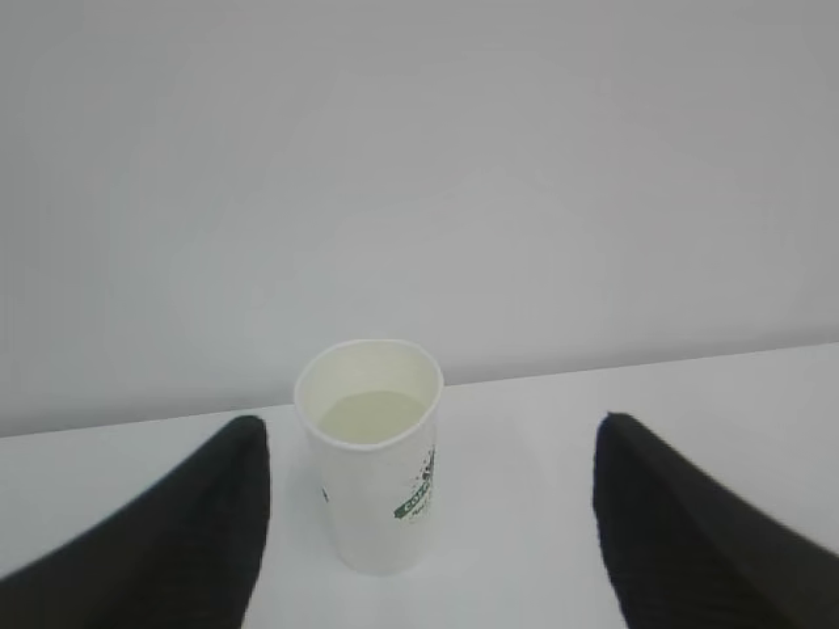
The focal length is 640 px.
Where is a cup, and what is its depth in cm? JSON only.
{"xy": [369, 451], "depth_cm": 30.5}
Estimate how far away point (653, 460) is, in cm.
9.7
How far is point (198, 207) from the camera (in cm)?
43.4
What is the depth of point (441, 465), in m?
0.452
